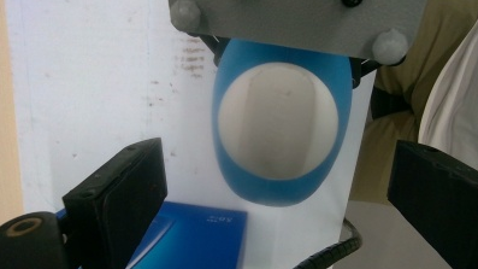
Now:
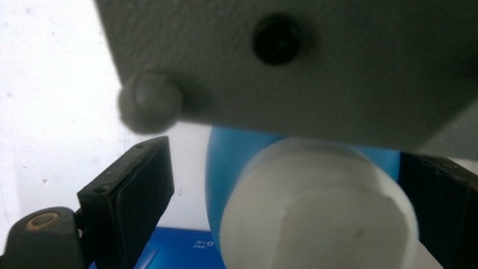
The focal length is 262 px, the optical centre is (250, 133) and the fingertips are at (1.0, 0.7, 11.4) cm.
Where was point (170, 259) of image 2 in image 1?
[185, 232]
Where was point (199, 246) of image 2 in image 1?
[212, 220]
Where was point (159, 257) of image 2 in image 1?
[175, 228]
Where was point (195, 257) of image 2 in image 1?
[208, 230]
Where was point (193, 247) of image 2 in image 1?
[206, 221]
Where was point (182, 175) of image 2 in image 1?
[198, 154]
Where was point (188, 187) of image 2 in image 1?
[202, 165]
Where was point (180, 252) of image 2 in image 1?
[194, 224]
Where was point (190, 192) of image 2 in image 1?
[204, 170]
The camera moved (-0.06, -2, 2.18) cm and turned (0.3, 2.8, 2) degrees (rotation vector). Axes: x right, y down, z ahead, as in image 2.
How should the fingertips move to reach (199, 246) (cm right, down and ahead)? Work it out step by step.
Same point in image 1: (212, 220)
Lens distortion: small
Corrected for the turn = (212, 220) rotated by (-0.3, -2.8, -2) degrees = (202, 224)
Disparity in y = 224 - 246 = -22 px
Pixels from centre = 224 - 133 = 91 px
Depth = (focal length * move down - pixels from centre * move ahead) / disparity = (262 * (-2) - 91 * 2.18) / (-22) = (-524 - 198.38) / (-22) = -722.38 / (-22) = 32.8 cm
Right of the camera ≈ -6.5 cm
Down from the camera ≈ 14.3 cm
From the fingertips = (right, down, depth) - fingertips = (-6.5, 14.3, 32.8) - (1.0, 0.7, 11.4) = (-7.5, 13.6, 21.4) cm
Would closing now pinch that exact spot? no
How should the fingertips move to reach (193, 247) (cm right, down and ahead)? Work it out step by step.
Same point in image 1: (206, 221)
Lens distortion: small
Corrected for the turn = (206, 221) rotated by (-0.3, -2.8, -2) degrees = (196, 225)
Disparity in y = 225 - 247 = -22 px
Pixels from centre = 225 - 133 = 92 px
Depth = (focal length * move down - pixels from centre * move ahead) / disparity = (262 * (-2) - 92 * 2.18) / (-22) = (-524 - 200.56) / (-22) = -724.56 / (-22) = 32.9 cm
Right of the camera ≈ -7.3 cm
Down from the camera ≈ 14.5 cm
From the fingertips = (right, down, depth) - fingertips = (-7.3, 14.5, 32.9) - (1.0, 0.7, 11.4) = (-8.3, 13.8, 21.5) cm
Would closing now pinch that exact spot? no
